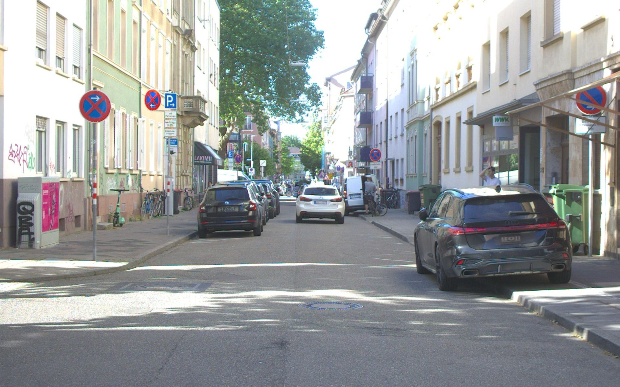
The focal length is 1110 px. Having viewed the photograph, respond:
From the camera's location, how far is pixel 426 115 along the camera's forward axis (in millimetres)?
51173

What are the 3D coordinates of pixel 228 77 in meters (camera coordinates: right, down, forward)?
(-5.66, -7.93, 79.08)

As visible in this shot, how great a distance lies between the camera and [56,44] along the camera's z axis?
26.4m

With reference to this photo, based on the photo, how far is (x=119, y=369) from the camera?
881cm

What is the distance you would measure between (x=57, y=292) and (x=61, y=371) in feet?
19.1

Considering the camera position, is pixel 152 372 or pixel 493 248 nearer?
pixel 152 372

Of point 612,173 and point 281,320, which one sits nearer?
point 281,320

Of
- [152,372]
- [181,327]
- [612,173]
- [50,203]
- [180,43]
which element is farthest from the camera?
[180,43]

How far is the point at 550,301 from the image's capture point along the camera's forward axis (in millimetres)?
13600

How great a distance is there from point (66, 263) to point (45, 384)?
35.8ft

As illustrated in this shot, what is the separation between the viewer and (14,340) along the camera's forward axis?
10.3m

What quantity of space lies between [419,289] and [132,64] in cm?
2388

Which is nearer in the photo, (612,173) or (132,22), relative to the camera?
(612,173)

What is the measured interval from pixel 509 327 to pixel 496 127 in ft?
74.5

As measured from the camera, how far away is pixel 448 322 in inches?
473

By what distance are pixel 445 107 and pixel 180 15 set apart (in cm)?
1291

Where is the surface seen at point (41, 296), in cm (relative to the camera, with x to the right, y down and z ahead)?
(-332, 133, 1380)

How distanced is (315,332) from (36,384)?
11.4 feet

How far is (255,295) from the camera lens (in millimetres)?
13871

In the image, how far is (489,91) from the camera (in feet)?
114

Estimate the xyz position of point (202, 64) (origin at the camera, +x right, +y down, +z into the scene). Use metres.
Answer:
(-5.67, -6.71, 59.78)

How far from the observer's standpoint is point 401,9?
2709 inches

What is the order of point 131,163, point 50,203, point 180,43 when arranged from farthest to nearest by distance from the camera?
point 180,43 → point 131,163 → point 50,203
